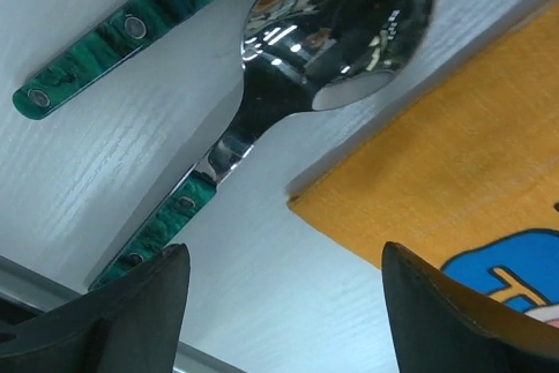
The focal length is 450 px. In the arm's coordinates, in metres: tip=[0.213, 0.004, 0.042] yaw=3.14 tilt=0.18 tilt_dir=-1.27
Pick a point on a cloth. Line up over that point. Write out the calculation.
Cloth: at (507, 178)
Spot straight below the gripper: (288, 196)
Offset right in the picture ≈ 0.076 m
Offset up in the picture ≈ 0.014 m
Picture right, in the arm's axes = (cos(yaw), sin(yaw)) = (cos(3.14), sin(3.14)) = (-1.000, 0.002)
Picture up, in the arm's axes = (-sin(yaw), cos(yaw)) = (-0.002, -1.000)
Move = offset right × picture right + offset up × picture up = 0.076 × (-1.000, 0.002) + 0.014 × (-0.002, -1.000) = (-0.076, -0.014) m
Goal = tip + move = (0.213, 0.004) + (-0.076, -0.014) = (0.137, -0.010) m
Distance to move = √((-0.076)² + (-0.014)²) = 0.077 m
Lined up already (within 0.02 m)? 0.077 ≥ 0.02, so no
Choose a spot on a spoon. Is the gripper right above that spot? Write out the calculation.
Spoon: at (333, 30)
Spot straight below the gripper: (288, 196)
Offset right in the picture ≈ 0.013 m
Offset up in the picture ≈ 0.068 m
Picture right, in the arm's axes = (cos(yaw), sin(yaw)) = (cos(3.14), sin(3.14)) = (-1.000, 0.002)
Picture up, in the arm's axes = (-sin(yaw), cos(yaw)) = (-0.002, -1.000)
Move = offset right × picture right + offset up × picture up = 0.013 × (-1.000, 0.002) + 0.068 × (-0.002, -1.000) = (-0.013, -0.068) m
Goal = tip + move = (0.213, 0.004) + (-0.013, -0.068) = (0.200, -0.064) m
Distance to move = √((-0.013)² + (-0.068)²) = 0.069 m
Lined up (within 0.02 m)? 0.069 ≥ 0.02, so no
